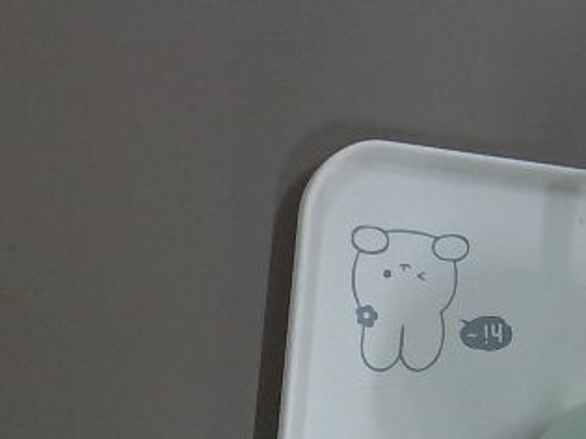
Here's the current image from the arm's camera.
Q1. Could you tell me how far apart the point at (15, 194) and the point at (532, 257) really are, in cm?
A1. 23.8 centimetres.

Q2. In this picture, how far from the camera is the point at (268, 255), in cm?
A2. 36.3 centimetres.

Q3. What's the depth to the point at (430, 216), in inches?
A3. 15.4 inches.

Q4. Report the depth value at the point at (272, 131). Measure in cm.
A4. 36.3 centimetres.

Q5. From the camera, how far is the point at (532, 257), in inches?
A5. 16.3 inches.

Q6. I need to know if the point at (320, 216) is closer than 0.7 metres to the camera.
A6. Yes.

